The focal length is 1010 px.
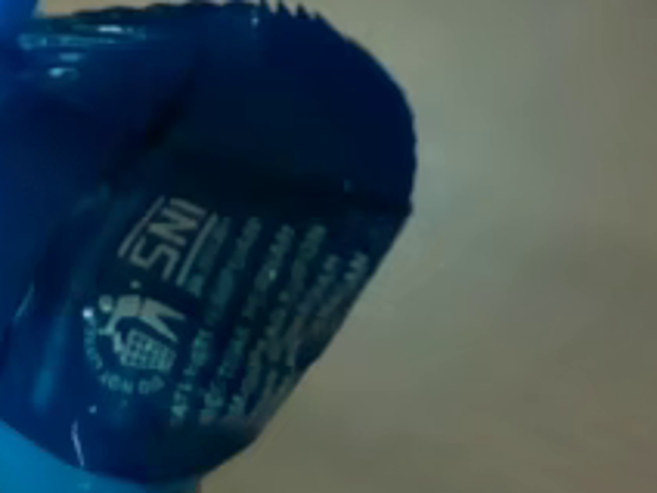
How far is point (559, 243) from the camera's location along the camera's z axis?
0.372 metres

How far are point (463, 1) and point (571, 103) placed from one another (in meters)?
0.051

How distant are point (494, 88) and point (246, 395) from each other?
0.984ft

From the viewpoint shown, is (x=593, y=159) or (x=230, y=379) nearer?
(x=230, y=379)

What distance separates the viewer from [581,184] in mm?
373

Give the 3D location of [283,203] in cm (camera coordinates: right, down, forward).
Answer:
(-0.4, -0.3, 8.1)

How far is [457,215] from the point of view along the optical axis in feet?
1.205

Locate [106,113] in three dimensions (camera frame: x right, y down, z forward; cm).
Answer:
(-1.9, -1.1, 8.4)

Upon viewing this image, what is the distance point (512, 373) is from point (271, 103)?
0.299 meters

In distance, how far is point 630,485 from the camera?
37.5 cm

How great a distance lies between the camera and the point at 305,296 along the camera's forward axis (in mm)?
83

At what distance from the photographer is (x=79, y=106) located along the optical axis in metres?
0.085

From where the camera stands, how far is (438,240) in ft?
1.203

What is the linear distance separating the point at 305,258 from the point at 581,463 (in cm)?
31.1

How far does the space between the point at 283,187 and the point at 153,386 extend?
19mm

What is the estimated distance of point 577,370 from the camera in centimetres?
37.3

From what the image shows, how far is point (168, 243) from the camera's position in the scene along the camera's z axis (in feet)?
0.258

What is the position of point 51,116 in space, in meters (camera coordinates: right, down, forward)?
(-0.024, -0.011, 0.085)

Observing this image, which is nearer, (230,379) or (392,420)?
(230,379)

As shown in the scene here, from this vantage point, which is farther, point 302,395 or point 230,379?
point 302,395
